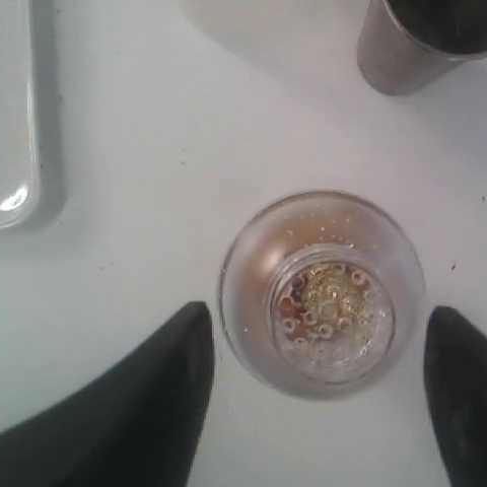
Q1. am I lined up on the cup @ (x=412, y=40) to within 4.3 cm
(yes/no)
A1. No.

Q2. fingertips to the cup @ (x=412, y=40), forward component along the approach axis only?
A2. 16.2 cm.

